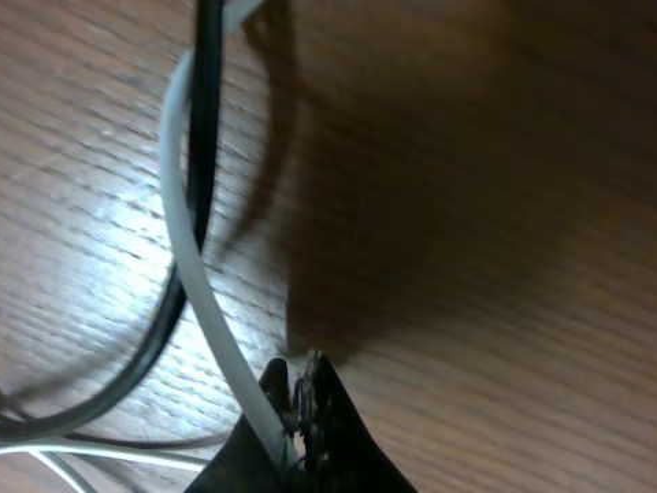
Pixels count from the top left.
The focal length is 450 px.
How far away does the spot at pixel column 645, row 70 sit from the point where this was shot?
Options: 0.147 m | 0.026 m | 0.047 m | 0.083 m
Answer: 0.083 m
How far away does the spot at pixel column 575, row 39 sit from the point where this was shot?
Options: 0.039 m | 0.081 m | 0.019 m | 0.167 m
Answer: 0.081 m
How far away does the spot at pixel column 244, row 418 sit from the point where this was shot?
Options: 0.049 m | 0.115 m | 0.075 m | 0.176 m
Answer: 0.075 m
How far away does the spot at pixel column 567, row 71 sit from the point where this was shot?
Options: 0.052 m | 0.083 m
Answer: 0.083 m
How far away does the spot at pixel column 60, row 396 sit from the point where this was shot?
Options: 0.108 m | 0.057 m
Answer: 0.108 m
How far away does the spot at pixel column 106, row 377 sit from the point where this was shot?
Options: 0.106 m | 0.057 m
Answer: 0.106 m
